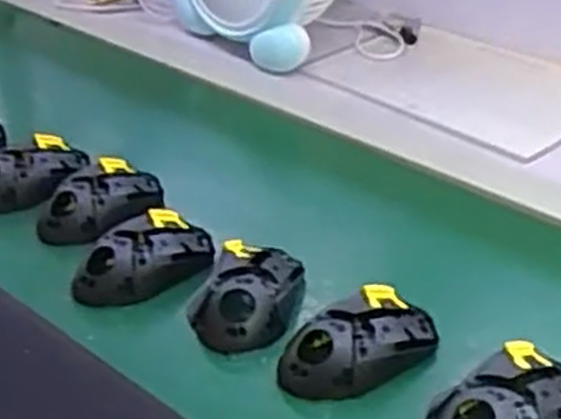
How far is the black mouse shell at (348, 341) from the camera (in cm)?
63.6
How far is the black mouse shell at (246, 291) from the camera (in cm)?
68.6
